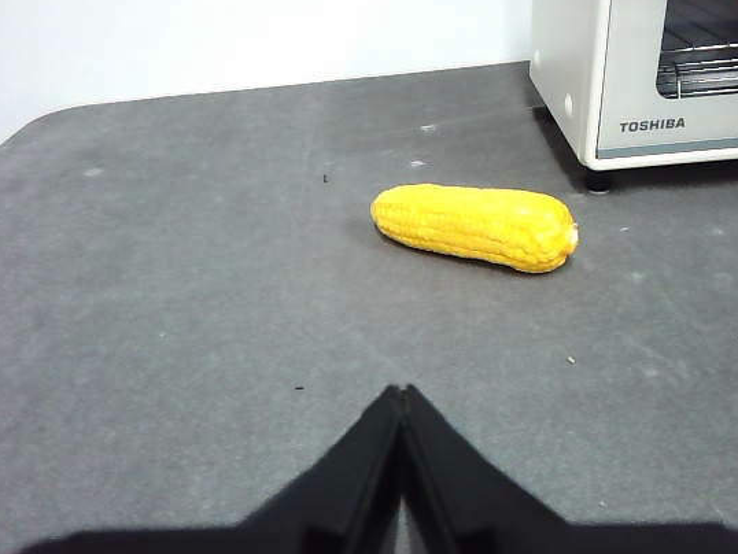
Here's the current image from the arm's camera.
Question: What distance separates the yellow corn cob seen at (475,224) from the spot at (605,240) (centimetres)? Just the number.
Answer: 9.1

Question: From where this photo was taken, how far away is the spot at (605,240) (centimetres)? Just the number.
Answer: 38.1

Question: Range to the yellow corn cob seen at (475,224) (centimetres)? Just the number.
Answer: 35.4

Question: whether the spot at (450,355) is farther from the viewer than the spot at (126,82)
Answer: no

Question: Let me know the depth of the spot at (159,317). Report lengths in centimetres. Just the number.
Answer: 36.6

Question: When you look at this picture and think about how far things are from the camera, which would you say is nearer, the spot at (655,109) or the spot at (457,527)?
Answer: spot at (457,527)

